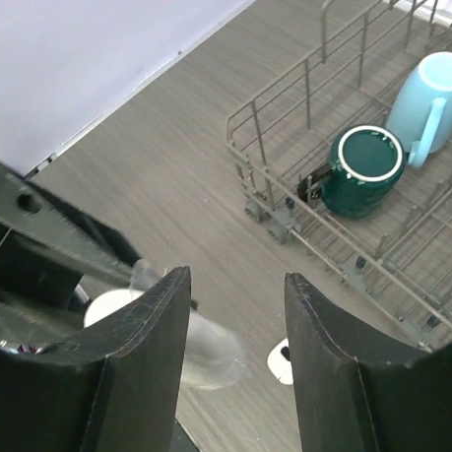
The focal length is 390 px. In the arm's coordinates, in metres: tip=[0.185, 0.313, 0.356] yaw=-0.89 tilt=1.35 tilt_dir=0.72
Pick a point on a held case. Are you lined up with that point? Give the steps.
Held case: at (213, 349)
Where the gripper would land, going straight down: (297, 383)
Error right in the picture ≈ -0.013 m
Error up in the picture ≈ -0.022 m, after correcting for the viewing angle (in raw pixels, the point is above the landing spot)
Picture right, in the arm's axes = (cos(yaw), sin(yaw)) = (cos(-0.89), sin(-0.89)) = (0.629, -0.777)
Picture up, in the arm's axes = (-sin(yaw), cos(yaw)) = (0.777, 0.629)
Move = error right × picture right + error up × picture up = -0.013 × (0.629, -0.777) + (-0.022) × (0.777, 0.629) = (-0.025, -0.004) m
Target = tip + move = (0.185, 0.313) + (-0.025, -0.004) = (0.160, 0.309) m
Length of the move = √((-0.025)² + (-0.004)²) = 0.025 m
Lined up (within 0.02 m)? 0.025 ≥ 0.02, so no
